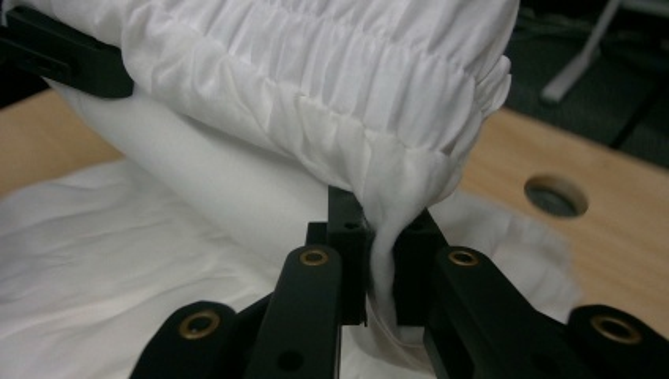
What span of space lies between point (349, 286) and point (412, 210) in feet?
0.078

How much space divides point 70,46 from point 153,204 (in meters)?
0.191

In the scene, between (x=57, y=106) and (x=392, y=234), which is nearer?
(x=392, y=234)

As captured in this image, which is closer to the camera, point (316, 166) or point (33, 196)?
point (316, 166)

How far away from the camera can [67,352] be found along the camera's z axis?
0.761ft

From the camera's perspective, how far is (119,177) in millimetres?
336

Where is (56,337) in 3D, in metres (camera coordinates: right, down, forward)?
(-0.195, 0.104, 0.239)

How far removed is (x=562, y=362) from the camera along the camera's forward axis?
4.7 cm

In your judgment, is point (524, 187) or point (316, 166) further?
point (524, 187)

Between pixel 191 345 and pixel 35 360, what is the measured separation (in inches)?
10.58

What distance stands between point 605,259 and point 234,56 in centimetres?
29.1

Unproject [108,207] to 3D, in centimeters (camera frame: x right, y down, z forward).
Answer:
(-20.8, 1.7, 31.3)

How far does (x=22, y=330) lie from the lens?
0.799ft

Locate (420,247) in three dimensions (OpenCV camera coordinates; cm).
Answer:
(2.0, 1.3, 7.9)

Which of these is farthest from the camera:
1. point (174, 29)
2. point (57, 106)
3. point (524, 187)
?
point (57, 106)

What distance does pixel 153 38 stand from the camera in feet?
0.406

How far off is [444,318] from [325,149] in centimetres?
5.2

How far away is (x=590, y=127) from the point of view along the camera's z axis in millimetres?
1264

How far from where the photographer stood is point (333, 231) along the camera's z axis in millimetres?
78

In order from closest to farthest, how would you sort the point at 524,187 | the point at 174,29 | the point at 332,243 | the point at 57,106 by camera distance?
1. the point at 332,243
2. the point at 174,29
3. the point at 524,187
4. the point at 57,106

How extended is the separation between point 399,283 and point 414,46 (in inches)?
2.23

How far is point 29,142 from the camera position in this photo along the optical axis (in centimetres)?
38.4

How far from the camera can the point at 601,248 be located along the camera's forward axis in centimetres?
26.0
